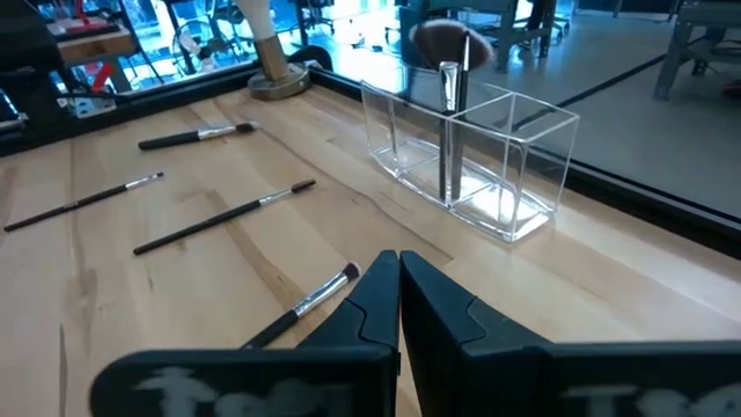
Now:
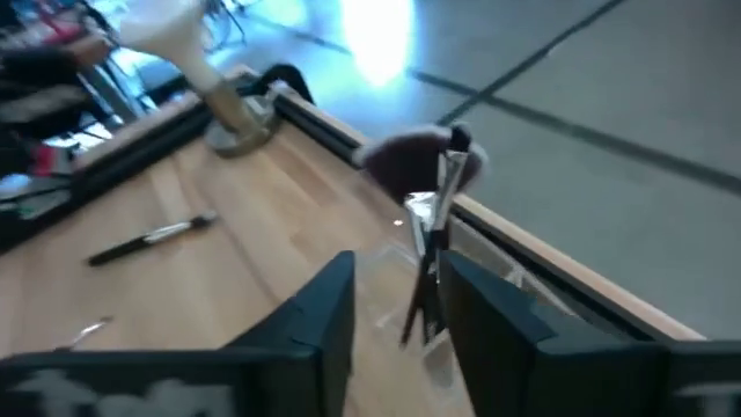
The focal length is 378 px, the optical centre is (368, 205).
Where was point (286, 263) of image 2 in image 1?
[323, 151]
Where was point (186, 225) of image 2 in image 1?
[233, 128]
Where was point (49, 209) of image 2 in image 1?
[101, 112]
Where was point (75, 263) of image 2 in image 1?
[126, 151]
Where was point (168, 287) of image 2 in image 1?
[218, 161]
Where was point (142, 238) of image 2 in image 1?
[194, 132]
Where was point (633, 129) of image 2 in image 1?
hidden
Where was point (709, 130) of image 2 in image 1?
hidden
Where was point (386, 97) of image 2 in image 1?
hidden
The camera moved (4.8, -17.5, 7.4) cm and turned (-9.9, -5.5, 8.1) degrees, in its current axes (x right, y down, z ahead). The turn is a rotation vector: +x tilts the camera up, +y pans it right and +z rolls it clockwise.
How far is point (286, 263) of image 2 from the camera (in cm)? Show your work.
In image 1: (323, 151)
Lens distortion: small
With the camera's turn undone = (323, 151) rotated by (9.9, 5.5, -8.1) degrees = (346, 87)
Shift in y = 87 − 263 = -176 px
Pixels from centre = 87 − 205 = -118 px
Depth = (focal length × move down − pixels from centre × move ahead) ÷ shift = (378 × (-17.5) − (-118) × 7.4) ÷ (-176) = (-6615 − (-873.2)) ÷ (-176) = -5741.8 ÷ (-176) = 32.6 cm
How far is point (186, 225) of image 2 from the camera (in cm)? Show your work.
In image 1: (233, 128)
Lens distortion: small
With the camera's turn undone = (233, 128) rotated by (9.9, 5.5, -8.1) degrees = (253, 79)
Shift in y = 79 − 225 = -146 px
Pixels from centre = 79 − 205 = -126 px
Depth = (focal length × move down − pixels from centre × move ahead) ÷ shift = (378 × (-17.5) − (-126) × 7.4) ÷ (-146) = (-6615 − (-932.4)) ÷ (-146) = -5682.6 ÷ (-146) = 38.9 cm
